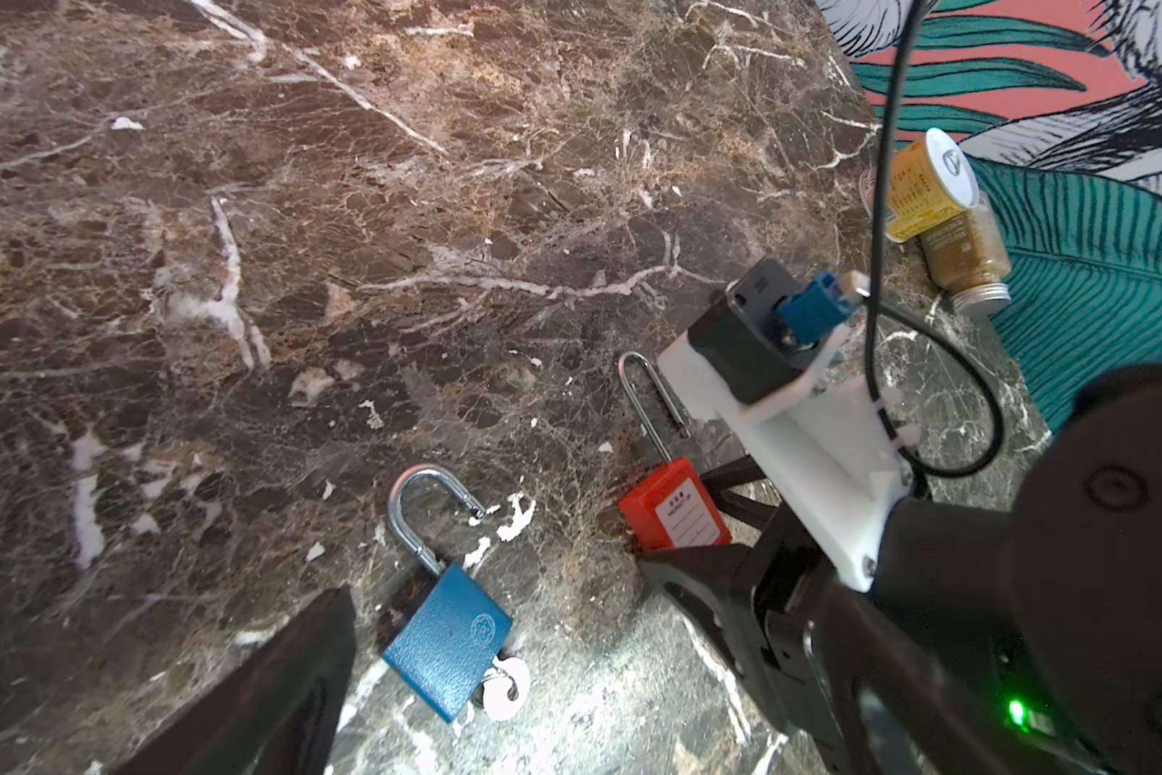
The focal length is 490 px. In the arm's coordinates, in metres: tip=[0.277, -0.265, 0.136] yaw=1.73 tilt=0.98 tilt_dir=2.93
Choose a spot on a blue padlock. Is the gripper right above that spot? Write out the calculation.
Blue padlock: at (446, 637)
Spot straight below the gripper: (438, 595)
Offset right in the picture ≈ 0.005 m
Offset up in the picture ≈ -0.013 m
Picture right, in the arm's axes = (cos(yaw), sin(yaw)) = (cos(1.73), sin(1.73)) = (-0.159, 0.987)
Picture up, in the arm's axes = (-sin(yaw), cos(yaw)) = (-0.987, -0.159)
Move = offset right × picture right + offset up × picture up = 0.005 × (-0.159, 0.987) + (-0.013) × (-0.987, -0.159) = (0.012, 0.007) m
New position = tip + move = (0.277, -0.265) + (0.012, 0.007) = (0.289, -0.258) m
Length of the move = √(0.012² + 0.007²) = 0.014 m
Lined up (within 0.02 m)? 0.014 < 0.02, so yes
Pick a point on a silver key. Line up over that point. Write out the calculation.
Silver key: at (503, 691)
Spot straight below the gripper: (438, 595)
Offset right in the picture ≈ 0.031 m
Offset up in the picture ≈ -0.032 m
Picture right, in the arm's axes = (cos(yaw), sin(yaw)) = (cos(1.73), sin(1.73)) = (-0.159, 0.987)
Picture up, in the arm's axes = (-sin(yaw), cos(yaw)) = (-0.987, -0.159)
Move = offset right × picture right + offset up × picture up = 0.031 × (-0.159, 0.987) + (-0.032) × (-0.987, -0.159) = (0.027, 0.036) m
New position = tip + move = (0.277, -0.265) + (0.027, 0.036) = (0.304, -0.229) m
Length of the move = √(0.027² + 0.036²) = 0.045 m
Lined up before the move (within 0.02 m)? 0.045 ≥ 0.02, so no
